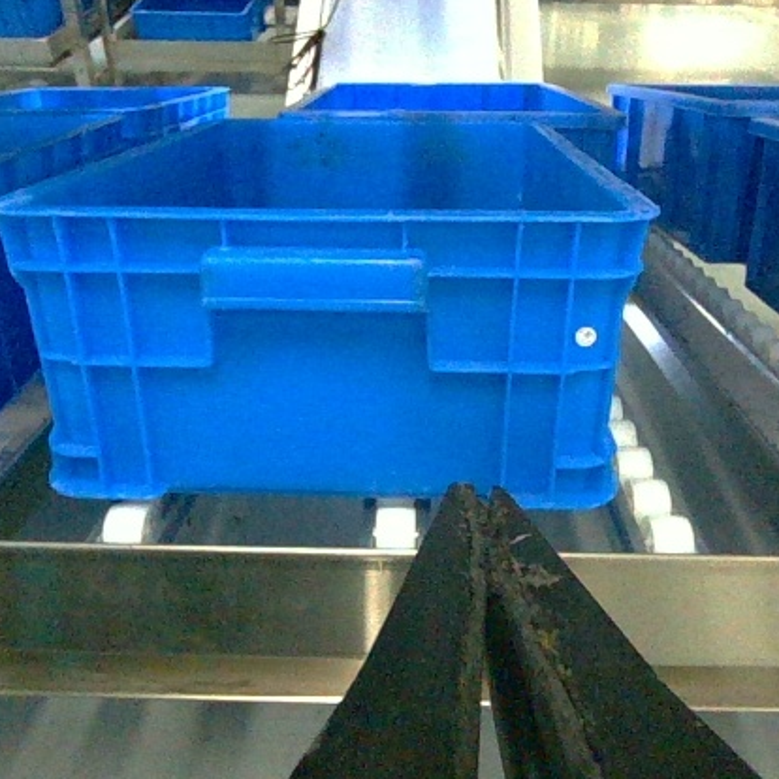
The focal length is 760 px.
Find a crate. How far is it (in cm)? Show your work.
Position in the image: (298, 307)
Edges: (30, 304), (619, 316)
Apparent size = sqrt((619 - 30)**2 + (316 - 304)**2) = 589 px
Physical size ~ 29.0 cm
Distance = focal length * physical size / apparent size = 760 * 29.0 / 589 = 37.4 cm
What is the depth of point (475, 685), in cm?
7.0
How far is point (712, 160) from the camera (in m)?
0.808
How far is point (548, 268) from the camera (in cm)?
34.8
